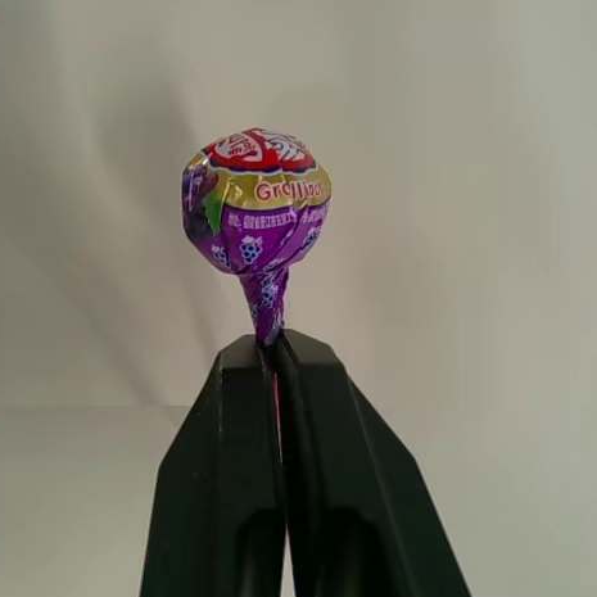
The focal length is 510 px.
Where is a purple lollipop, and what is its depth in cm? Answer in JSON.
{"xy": [254, 204], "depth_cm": 8.1}
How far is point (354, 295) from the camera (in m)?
0.120
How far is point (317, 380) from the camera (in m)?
0.075
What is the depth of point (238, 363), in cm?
8.1
